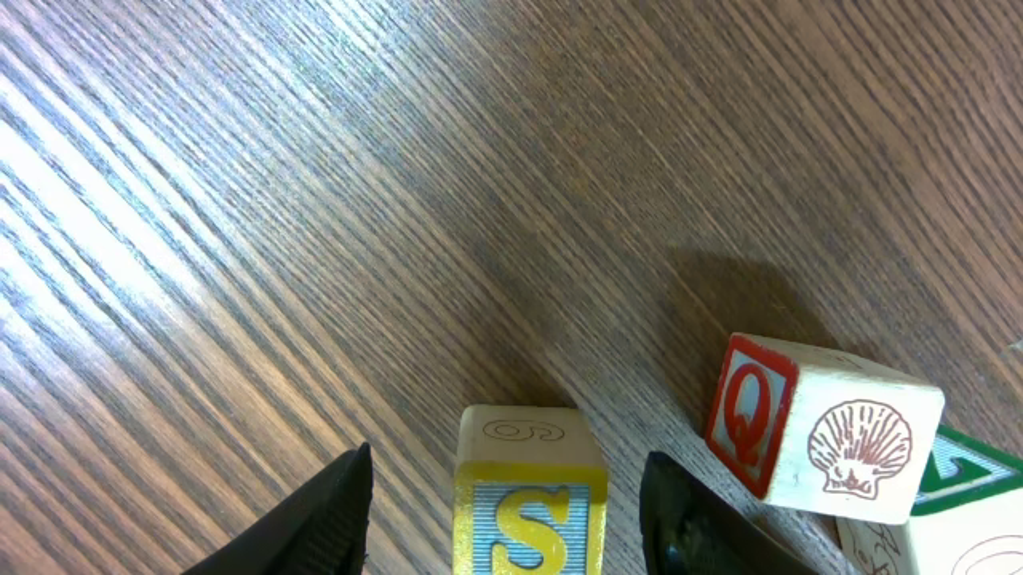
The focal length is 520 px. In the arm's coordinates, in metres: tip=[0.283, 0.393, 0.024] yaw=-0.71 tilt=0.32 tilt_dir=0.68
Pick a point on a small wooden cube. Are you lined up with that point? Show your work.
Small wooden cube: pixel (531, 476)
Where the gripper would land: (505, 476)
Offset right in the picture ≈ 0.004 m
Offset up in the picture ≈ 0.002 m
Picture right, in the arm's axes = (cos(yaw), sin(yaw)) = (cos(-0.71), sin(-0.71)) = (0.758, -0.652)
Picture up, in the arm's axes = (-sin(yaw), cos(yaw)) = (0.652, 0.758)
Move = offset right * picture right + offset up * picture up = 0.004 * (0.758, -0.652) + 0.002 * (0.652, 0.758) = (0.004, -0.001) m
Goal = tip + move = (0.283, 0.393) + (0.004, -0.001) = (0.287, 0.392) m
Distance to move = sqrt(0.004^2 + (-0.001)^2) = 0.004 m
Lined up (within 0.02 m)? 0.004 < 0.02, so yes
